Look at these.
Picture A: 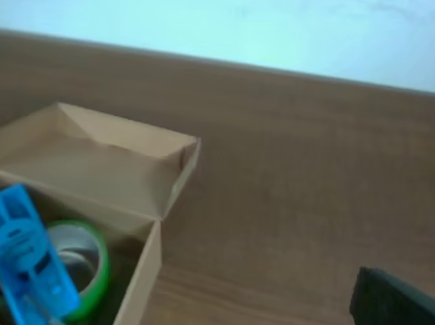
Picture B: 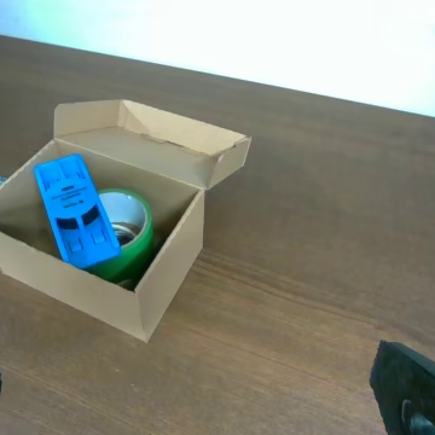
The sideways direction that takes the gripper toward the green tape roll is left.
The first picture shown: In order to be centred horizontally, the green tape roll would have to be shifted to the right.
